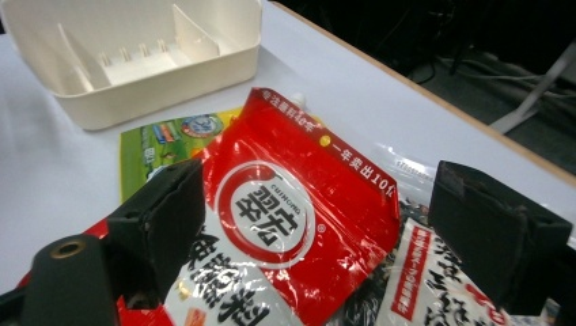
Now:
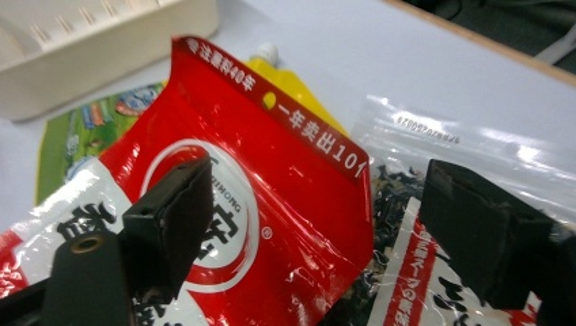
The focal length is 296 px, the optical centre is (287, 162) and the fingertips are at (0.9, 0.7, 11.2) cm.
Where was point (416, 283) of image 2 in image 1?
[414, 272]
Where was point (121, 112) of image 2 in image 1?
[187, 133]
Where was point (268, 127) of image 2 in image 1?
[323, 157]
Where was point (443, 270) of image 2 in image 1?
[431, 265]
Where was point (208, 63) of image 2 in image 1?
[276, 108]
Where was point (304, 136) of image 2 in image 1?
[351, 166]
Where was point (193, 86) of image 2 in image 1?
[263, 123]
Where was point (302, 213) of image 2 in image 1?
[348, 216]
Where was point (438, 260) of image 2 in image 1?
[428, 258]
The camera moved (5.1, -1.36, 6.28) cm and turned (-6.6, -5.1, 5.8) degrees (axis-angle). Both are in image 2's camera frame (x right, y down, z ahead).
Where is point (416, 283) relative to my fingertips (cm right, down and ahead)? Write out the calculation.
In image 1: (414, 272)
Lens distortion: small
Corrected for the turn = (414, 272) rotated by (6.6, 5.1, -5.8) degrees = (451, 224)
Disparity in y = 224 − 283 = -59 px
Pixels from centre = 224 − 162 = 62 px
Depth = (focal length × move down − pixels from centre × move ahead) ÷ disparity = (296 × (-1.36) − 62 × 6.28) ÷ (-59) = (-402.56 − 389.36) ÷ (-59) = -791.92 ÷ (-59) = 13.4 cm
Right of the camera = (x − centre x) × depth ÷ focal length = (416 − 287) × 13.4 ÷ 296 = 5.8 cm
Down from the camera = (y − centre y) × depth ÷ focal length = (283 − 162) × 13.4 ÷ 296 = 5.5 cm
Offset = (right, down, depth) − fingertips = (5.8, 5.5, 13.4) − (0.9, 0.7, 11.2) = (4.9, 4.8, 2.2) cm
Between the fingers? no
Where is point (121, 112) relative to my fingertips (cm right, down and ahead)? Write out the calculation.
In image 1: (187, 133)
Lens distortion: small
Corrected for the turn = (187, 133) rotated by (6.6, 5.1, -5.8) degrees = (210, 108)
Disparity in x = 210 − 121 = 89 px
Pixels from centre = 210 − 287 = -77 px
Depth = (focal length × move right − pixels from centre × move ahead) ÷ disparity = (296 × 5.1 − (-77) × 6.28) ÷ 89 = (1509.6 − (-483.56)) ÷ 89 = 1993.16 ÷ 89 = 22.4 cm
Right of the camera ≈ -12.7 cm
Down from the camera ≈ -3.9 cm
Offset = (right, down, depth) − fingertips = (-12.7, -3.9, 22.4) − (0.9, 0.7, 11.2) = (-13.6, -4.6, 11.2) cm
Between the fingers? no
